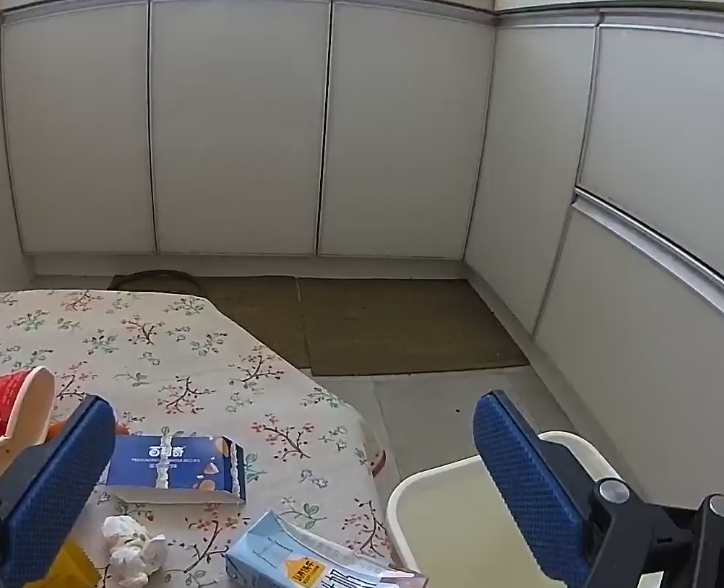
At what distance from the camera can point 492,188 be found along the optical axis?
102.4 cm

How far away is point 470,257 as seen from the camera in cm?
116.1

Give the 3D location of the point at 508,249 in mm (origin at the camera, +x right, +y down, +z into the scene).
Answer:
(332, -97, 967)

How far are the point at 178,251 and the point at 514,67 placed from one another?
0.91 m

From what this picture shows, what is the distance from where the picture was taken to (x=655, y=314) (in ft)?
1.78

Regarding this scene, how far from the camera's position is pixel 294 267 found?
1138mm

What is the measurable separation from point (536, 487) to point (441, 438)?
0.69 m

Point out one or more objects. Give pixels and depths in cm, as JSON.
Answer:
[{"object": "light blue milk carton", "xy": [326, 579], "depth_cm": 23.0}, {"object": "white bin", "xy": [477, 565], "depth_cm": 43.1}]

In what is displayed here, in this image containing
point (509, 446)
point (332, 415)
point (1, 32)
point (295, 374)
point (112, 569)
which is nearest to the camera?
point (509, 446)

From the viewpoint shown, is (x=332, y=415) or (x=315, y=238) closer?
(x=332, y=415)

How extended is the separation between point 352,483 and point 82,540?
0.692 ft

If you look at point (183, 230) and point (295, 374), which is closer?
point (295, 374)

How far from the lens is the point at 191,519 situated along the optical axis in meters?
0.28

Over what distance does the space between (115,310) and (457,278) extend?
967 mm

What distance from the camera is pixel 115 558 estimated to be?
0.21 m

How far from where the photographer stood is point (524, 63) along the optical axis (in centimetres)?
82.8

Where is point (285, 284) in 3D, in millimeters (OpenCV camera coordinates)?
(-194, -23, 1130)

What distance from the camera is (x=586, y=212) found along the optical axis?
0.69 m
